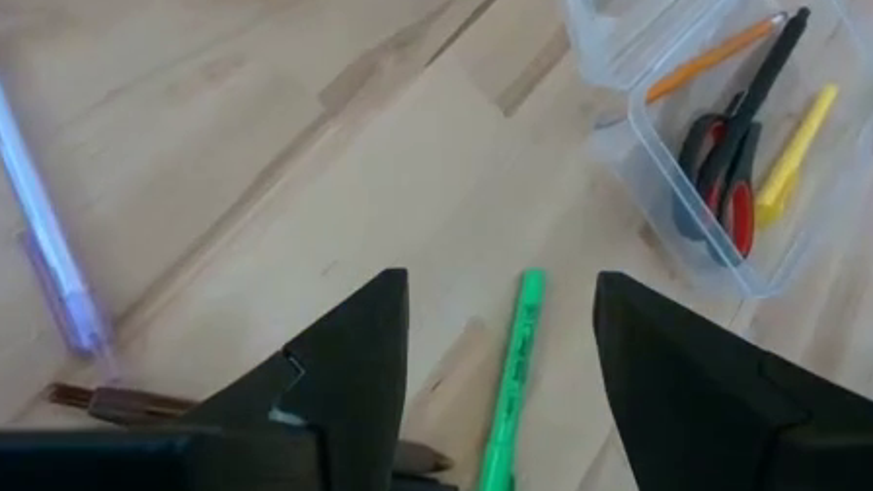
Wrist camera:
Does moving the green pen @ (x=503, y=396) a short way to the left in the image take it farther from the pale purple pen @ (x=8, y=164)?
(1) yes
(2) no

(2) no

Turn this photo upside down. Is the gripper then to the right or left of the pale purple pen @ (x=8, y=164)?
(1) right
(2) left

(2) left

